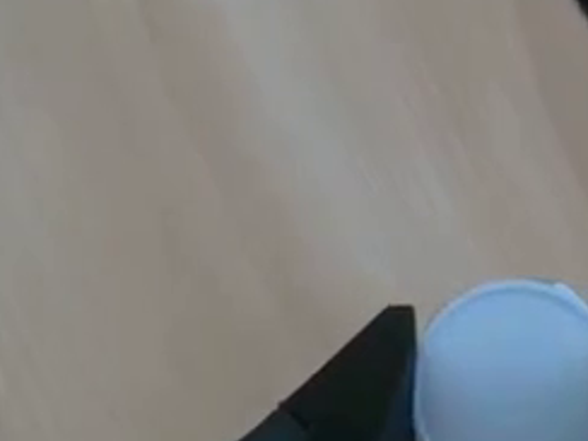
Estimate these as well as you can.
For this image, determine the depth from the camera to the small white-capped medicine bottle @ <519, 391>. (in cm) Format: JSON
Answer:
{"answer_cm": 8.8}
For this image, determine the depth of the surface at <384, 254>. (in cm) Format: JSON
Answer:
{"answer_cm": 19.6}
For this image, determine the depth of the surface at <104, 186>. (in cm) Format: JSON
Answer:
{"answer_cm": 21.2}
